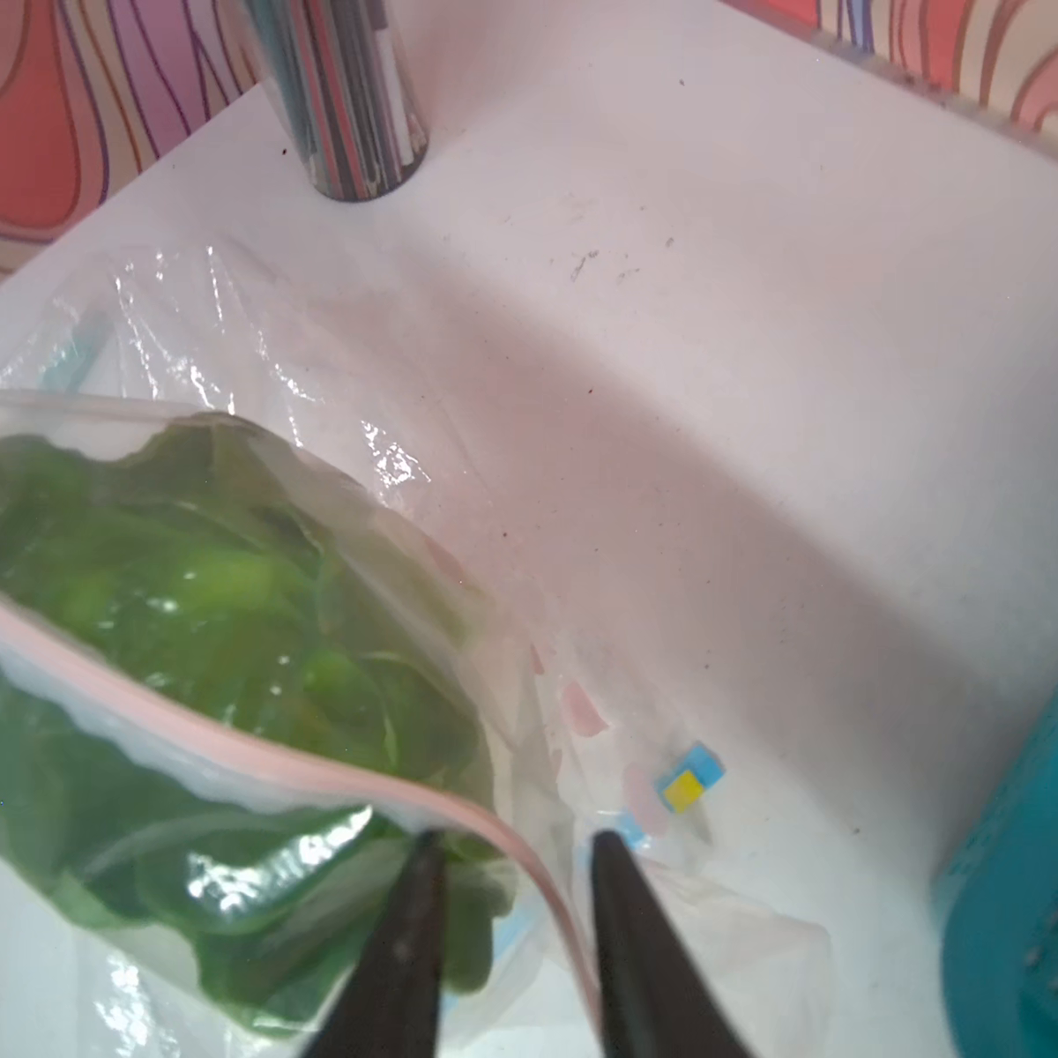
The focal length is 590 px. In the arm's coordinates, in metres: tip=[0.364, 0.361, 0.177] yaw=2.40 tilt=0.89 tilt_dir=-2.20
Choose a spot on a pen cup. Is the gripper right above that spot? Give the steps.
Pen cup: at (339, 93)
Going straight down, the gripper lands at: (567, 834)
Error right in the image ≈ -0.116 m
Error up in the image ≈ 0.350 m
Image right, in the arm's axes = (cos(yaw), sin(yaw)) = (cos(2.40), sin(2.40)) = (-0.737, 0.675)
Image up, in the arm's axes = (-sin(yaw), cos(yaw)) = (-0.675, -0.737)
Move = error right · image right + error up · image up = -0.116 · (-0.737, 0.675) + 0.350 · (-0.675, -0.737) = (-0.151, -0.336) m
New position = tip + move = (0.364, 0.361) + (-0.151, -0.336) = (0.213, 0.025) m
Length of the move = √((-0.151)² + (-0.336)²) = 0.368 m
Lined up (within 0.02 m)? 0.368 ≥ 0.02, so no
